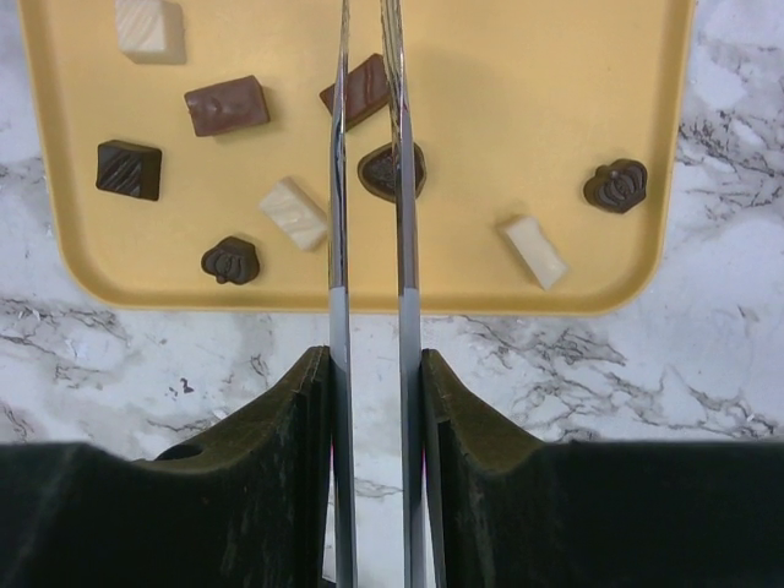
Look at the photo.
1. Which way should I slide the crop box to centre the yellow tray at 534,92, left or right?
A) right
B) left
A
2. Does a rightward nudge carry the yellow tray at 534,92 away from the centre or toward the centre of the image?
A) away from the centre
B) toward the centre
A
